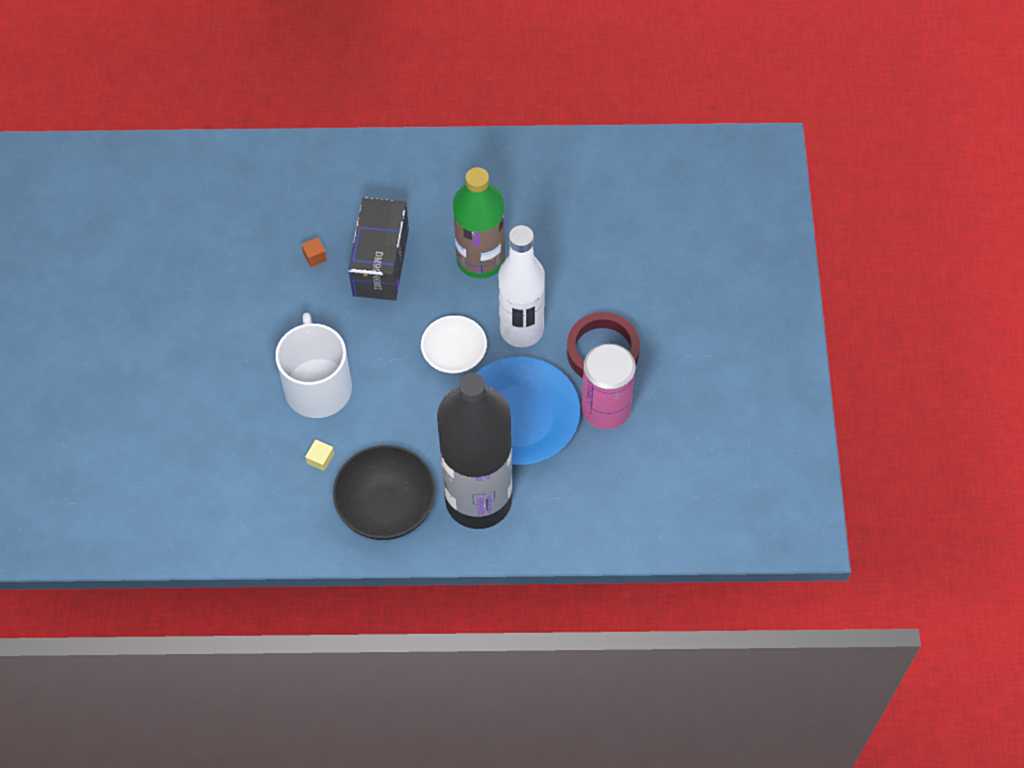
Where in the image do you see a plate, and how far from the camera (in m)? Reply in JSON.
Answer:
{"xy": [535, 406], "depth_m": 2.364}

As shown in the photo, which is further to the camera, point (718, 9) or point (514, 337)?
point (718, 9)

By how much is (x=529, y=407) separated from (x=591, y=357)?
143mm

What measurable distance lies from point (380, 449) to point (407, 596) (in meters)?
0.781

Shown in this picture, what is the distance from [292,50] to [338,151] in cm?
109.0

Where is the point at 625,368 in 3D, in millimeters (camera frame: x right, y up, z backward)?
(145, 20, -2256)

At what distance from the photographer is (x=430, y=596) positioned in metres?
3.022

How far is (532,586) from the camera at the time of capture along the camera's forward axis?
9.937 ft

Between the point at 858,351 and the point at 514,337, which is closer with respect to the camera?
the point at 514,337

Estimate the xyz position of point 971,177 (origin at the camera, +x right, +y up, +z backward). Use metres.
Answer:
(0.890, 0.400, -3.427)

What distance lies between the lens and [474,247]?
2.396 m

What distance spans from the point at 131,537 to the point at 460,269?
583 millimetres

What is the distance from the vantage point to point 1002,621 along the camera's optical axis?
299.2cm

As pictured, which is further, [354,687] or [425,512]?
[425,512]

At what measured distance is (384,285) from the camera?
2.416m

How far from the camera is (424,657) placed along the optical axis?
1.926m

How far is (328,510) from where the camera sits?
229.8 centimetres

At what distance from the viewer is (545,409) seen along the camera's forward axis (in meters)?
2.362
